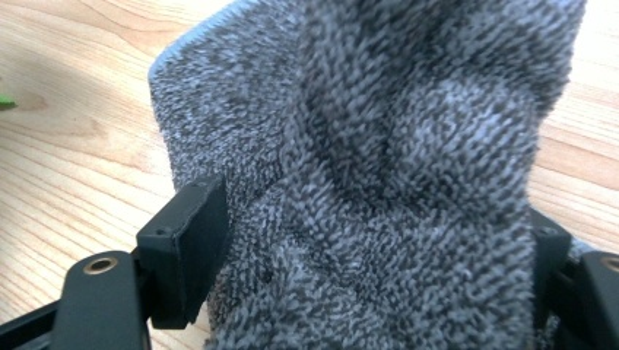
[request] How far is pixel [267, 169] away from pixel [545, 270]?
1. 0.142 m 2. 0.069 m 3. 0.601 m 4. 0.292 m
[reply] 2. 0.069 m
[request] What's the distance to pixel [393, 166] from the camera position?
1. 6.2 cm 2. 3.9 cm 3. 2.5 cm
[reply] 1. 6.2 cm
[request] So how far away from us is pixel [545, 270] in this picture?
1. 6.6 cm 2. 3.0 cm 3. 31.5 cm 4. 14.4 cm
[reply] 1. 6.6 cm
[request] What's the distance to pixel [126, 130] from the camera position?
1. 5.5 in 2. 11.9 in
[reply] 1. 5.5 in
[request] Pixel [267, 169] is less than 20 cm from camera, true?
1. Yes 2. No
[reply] 1. Yes
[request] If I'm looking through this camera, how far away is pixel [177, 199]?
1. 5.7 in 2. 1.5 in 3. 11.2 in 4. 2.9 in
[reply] 4. 2.9 in
